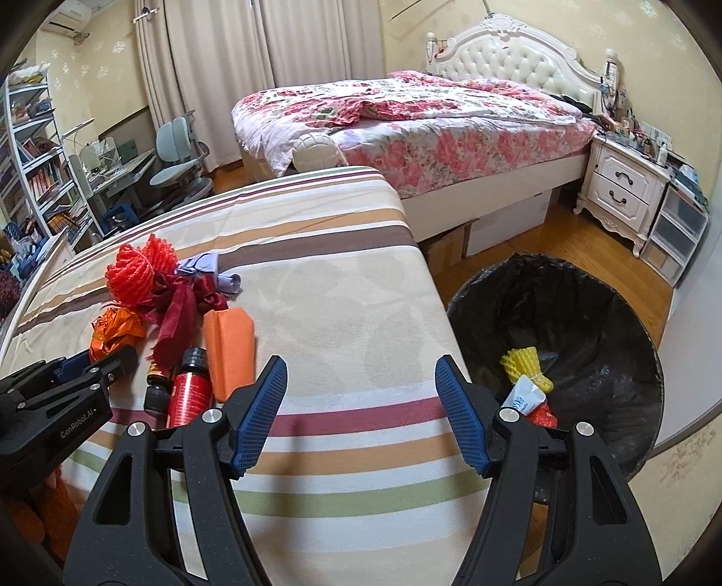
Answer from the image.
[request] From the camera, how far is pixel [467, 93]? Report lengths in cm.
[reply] 110.1
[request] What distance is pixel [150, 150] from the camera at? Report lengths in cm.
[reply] 178.2
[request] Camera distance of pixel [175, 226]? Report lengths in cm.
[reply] 29.9
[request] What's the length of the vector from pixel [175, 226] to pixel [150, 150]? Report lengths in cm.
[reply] 259.2
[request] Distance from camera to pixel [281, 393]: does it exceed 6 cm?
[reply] Yes
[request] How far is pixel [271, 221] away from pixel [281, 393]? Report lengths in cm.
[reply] 19.8
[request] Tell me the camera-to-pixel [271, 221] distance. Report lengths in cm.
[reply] 26.1
